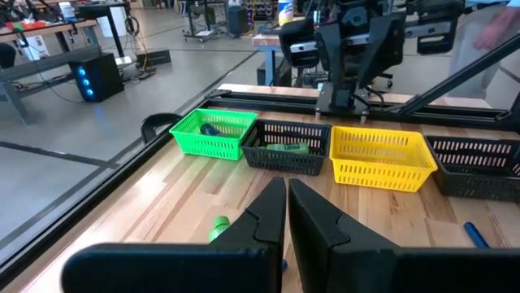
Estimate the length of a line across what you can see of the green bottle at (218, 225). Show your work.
Physical span: about 3.5 cm
Endpoints: (209, 235), (227, 217)
Span in pixels = sqrt((227 - 209)^2 + (235 - 217)^2) = 25 px
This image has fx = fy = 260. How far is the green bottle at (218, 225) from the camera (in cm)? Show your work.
Depth = focal length * physical span / span in pixels = 260 * 3.5 / 25 = 36.4 cm
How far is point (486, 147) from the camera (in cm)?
45.4
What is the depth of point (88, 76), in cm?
314.2
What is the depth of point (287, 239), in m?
0.362
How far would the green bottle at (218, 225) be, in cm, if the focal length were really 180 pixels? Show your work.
Depth = focal length * physical span / span in pixels = 180 * 3.5 / 25 = 25.2 cm
